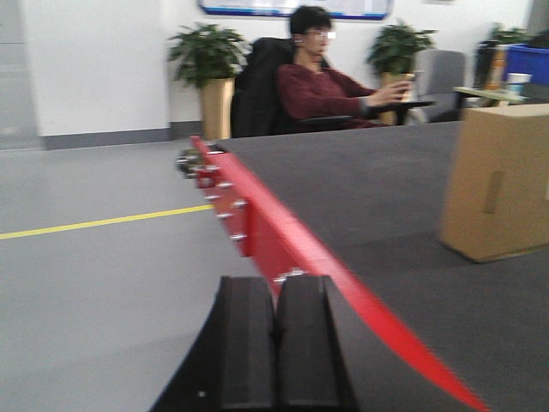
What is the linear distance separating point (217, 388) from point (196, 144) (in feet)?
2.870

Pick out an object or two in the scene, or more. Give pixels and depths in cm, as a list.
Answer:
- table [283,245]: 56.6 cm
- brown cardboard box [502,180]: 47.4 cm

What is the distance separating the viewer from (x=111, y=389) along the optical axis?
1230mm

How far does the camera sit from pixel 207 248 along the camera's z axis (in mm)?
1976

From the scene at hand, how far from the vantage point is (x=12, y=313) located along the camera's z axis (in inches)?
59.86

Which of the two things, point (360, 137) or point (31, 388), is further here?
point (31, 388)

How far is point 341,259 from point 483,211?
0.170 meters

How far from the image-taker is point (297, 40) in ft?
6.689

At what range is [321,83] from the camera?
200.8 centimetres

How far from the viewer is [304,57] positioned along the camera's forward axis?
6.747 feet

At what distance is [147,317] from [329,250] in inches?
46.31

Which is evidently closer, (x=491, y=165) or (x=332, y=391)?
(x=332, y=391)

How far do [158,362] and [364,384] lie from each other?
1.399 metres

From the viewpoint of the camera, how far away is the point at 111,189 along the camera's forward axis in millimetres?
2614

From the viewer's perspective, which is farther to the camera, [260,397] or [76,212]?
[76,212]

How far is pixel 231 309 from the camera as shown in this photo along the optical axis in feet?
0.320

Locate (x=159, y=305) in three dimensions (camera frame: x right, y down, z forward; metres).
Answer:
(-0.426, 0.422, 1.589)

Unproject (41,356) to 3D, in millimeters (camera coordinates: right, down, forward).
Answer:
(-728, 515, 1340)
